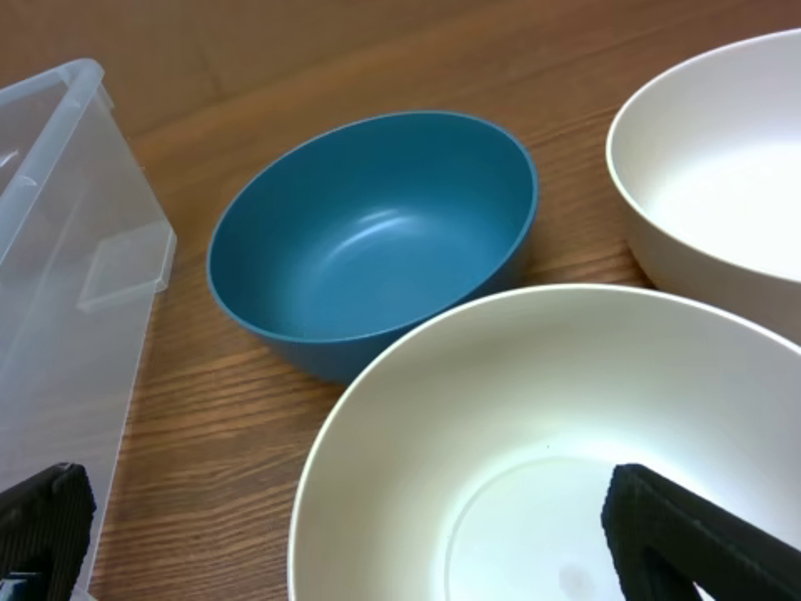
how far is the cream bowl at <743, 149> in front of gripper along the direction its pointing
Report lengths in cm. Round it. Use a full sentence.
In the pointing direction, the distance still to close between the jaws and the cream bowl at <743, 149> is 21 cm.
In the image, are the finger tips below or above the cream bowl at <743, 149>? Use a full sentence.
In the image, the finger tips are below the cream bowl at <743, 149>.
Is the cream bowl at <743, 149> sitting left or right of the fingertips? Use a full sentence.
Compared with the jaws, the cream bowl at <743, 149> is off to the right.
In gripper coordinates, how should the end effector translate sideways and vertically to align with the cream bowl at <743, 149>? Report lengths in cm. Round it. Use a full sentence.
It's 21 cm right and 3 cm up in the gripper's frame.
